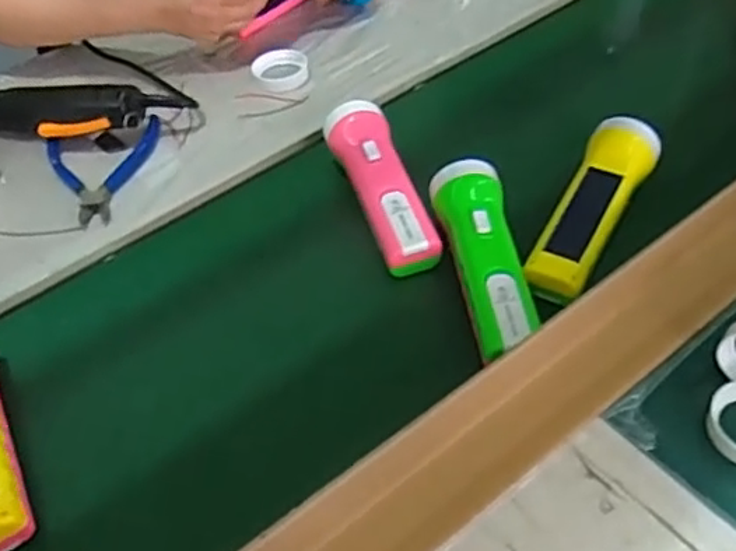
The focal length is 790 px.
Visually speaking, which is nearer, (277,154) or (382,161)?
(382,161)

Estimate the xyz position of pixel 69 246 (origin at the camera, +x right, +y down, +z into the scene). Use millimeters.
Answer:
(-241, -23, 638)

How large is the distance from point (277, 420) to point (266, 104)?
34.7 cm

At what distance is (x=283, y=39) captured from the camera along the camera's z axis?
2.795ft

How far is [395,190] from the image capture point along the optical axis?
0.61 meters

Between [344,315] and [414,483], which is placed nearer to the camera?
[414,483]

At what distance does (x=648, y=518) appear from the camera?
442 mm

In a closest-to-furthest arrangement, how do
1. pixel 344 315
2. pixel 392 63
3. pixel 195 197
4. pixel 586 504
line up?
pixel 586 504, pixel 344 315, pixel 195 197, pixel 392 63

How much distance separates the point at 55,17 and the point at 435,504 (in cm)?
63.6

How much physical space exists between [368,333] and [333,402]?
63 millimetres

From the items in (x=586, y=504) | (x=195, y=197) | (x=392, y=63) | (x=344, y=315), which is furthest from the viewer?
(x=392, y=63)

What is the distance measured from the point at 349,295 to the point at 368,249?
46 mm

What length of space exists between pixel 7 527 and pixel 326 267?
288 millimetres

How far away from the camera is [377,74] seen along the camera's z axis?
30.47 inches

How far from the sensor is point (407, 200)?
59.7cm

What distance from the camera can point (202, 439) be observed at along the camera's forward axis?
1.700 ft

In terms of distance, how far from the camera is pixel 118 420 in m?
0.53

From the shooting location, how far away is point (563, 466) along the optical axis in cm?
46.3

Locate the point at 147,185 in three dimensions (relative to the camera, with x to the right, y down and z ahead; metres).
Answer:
(-0.191, -0.078, 0.685)

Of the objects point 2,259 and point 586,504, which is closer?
point 586,504

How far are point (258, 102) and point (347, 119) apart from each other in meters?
0.13

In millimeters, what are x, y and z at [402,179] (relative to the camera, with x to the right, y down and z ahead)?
(27, -75, 620)

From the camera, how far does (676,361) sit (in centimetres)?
50.5
